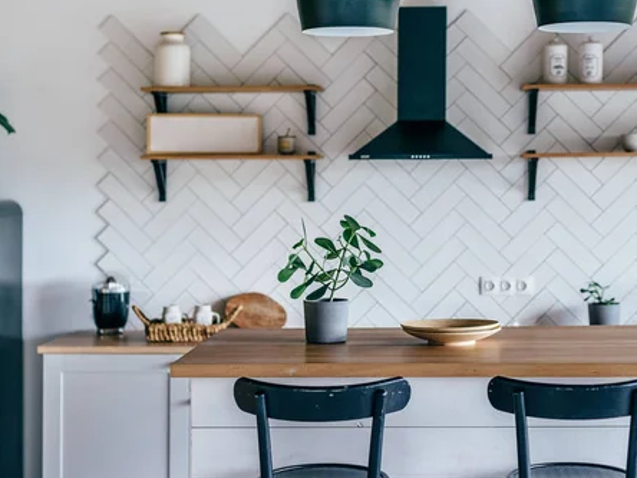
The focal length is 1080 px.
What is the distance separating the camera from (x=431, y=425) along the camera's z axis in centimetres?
331

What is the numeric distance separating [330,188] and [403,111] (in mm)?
533

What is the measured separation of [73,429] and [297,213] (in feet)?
4.76

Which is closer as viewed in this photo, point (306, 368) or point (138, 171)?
point (306, 368)

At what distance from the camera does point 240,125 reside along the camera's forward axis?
516cm

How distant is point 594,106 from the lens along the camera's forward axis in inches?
202

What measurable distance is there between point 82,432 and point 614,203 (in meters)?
2.72

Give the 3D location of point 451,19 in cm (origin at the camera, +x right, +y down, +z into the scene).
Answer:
(64, -106, 518)

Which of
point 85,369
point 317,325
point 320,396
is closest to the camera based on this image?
point 320,396

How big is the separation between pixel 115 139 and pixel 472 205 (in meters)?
1.77

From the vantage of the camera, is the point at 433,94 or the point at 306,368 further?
the point at 433,94

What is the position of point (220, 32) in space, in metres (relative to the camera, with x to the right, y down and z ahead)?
(-0.48, -1.00, 5.26)

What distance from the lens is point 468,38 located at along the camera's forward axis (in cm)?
518

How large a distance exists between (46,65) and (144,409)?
1770mm

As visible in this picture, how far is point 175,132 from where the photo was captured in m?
5.16

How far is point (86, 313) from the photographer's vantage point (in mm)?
5316

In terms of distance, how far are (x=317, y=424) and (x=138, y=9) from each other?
8.93ft

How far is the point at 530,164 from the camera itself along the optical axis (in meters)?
5.11

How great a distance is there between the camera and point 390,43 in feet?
17.1

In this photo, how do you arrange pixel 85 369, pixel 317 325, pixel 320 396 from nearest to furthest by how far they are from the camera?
pixel 320 396 < pixel 317 325 < pixel 85 369

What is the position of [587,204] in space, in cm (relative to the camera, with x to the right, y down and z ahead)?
(130, -17, 517)

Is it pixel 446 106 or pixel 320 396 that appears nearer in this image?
pixel 320 396

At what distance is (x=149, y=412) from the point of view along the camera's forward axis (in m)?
4.81
